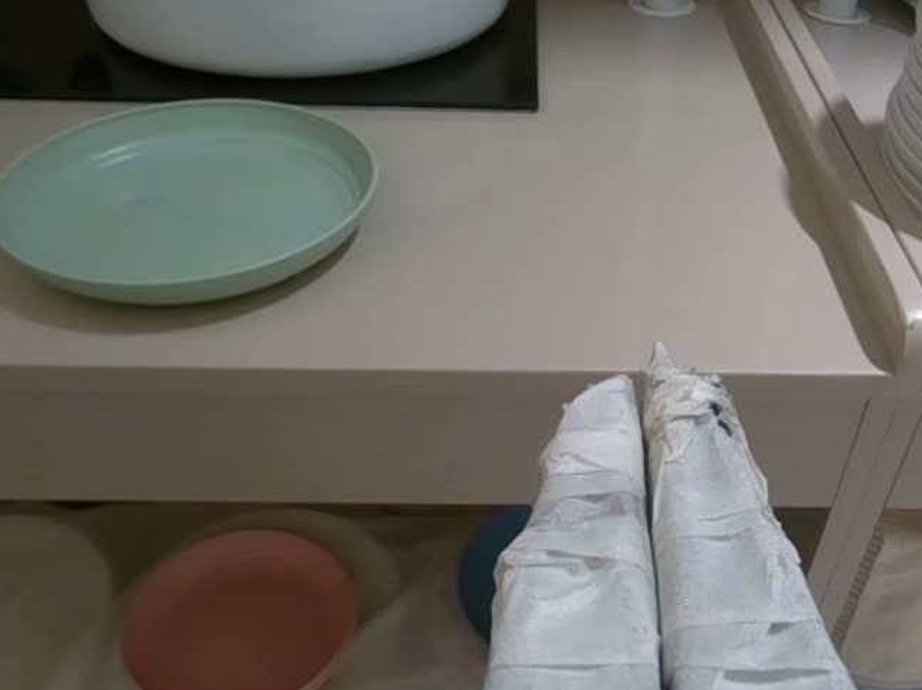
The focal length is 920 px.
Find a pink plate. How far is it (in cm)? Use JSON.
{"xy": [239, 626], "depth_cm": 79.2}
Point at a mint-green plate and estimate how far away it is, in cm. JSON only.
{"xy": [181, 199], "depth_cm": 50.3}
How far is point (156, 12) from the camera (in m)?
0.59
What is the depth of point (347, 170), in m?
0.52
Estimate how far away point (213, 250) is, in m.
0.47
